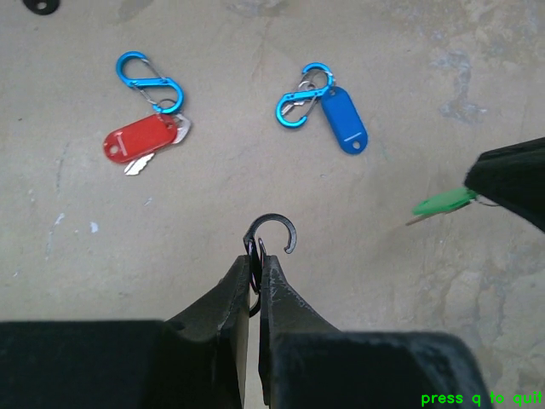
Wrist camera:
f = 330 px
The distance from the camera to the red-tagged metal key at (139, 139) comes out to 0.213 meters.
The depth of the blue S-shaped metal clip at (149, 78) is 0.217 meters.
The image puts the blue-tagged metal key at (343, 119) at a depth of 0.228 meters.
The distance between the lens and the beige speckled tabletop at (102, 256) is 0.209 meters.
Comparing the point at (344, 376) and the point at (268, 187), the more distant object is the point at (268, 187).
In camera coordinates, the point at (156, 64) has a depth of 0.223 meters.
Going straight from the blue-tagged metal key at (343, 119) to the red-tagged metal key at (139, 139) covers 0.137 meters.
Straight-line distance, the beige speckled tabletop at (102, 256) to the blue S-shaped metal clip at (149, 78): 0.119 meters.
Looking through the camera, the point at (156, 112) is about 0.220 meters away.
